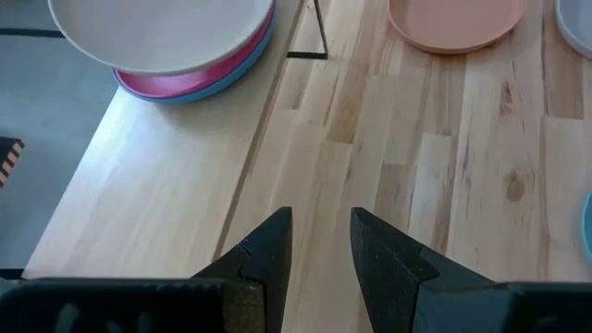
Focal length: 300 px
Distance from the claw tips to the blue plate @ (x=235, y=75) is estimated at 8.8 in.
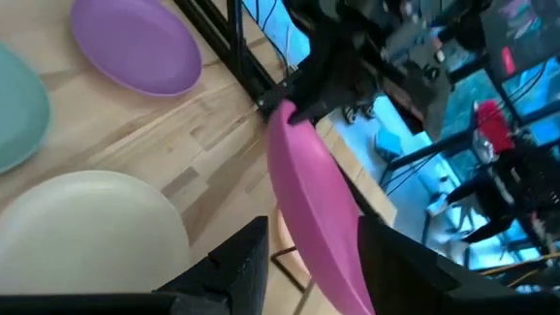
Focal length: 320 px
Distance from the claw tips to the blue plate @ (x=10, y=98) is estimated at 17.3 in.
